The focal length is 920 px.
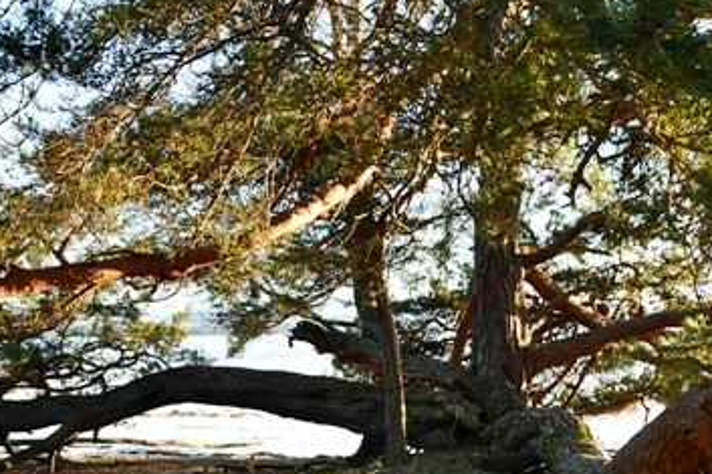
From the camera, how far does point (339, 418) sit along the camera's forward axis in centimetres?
910

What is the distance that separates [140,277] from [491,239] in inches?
122

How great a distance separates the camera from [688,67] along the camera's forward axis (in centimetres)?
241

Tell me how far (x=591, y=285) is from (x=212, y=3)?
6.10 m

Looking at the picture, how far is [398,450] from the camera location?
25.3 feet

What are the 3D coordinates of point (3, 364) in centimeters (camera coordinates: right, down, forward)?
(-347, 126, 914)

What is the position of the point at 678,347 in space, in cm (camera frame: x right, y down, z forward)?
(153, 52, 426)

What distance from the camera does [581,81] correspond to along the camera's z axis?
11.0 ft

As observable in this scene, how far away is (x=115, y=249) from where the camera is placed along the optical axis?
4768mm

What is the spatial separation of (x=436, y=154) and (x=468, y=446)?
4.51 meters

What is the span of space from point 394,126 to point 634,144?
1328 mm

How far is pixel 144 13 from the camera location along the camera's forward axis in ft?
13.8

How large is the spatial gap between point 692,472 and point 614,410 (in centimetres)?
435

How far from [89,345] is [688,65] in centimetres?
821

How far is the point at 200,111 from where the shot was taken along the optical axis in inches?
178

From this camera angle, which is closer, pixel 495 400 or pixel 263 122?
pixel 263 122

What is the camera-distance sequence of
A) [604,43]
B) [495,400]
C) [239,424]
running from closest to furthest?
[604,43]
[495,400]
[239,424]

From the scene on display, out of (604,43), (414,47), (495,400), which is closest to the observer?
(604,43)

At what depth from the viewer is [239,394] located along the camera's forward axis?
9.34 metres

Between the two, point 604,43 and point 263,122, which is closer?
point 604,43

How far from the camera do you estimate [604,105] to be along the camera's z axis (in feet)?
11.1

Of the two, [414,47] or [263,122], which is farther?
[263,122]

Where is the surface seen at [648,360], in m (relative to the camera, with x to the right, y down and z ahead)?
(1.50, 0.63, 4.61)
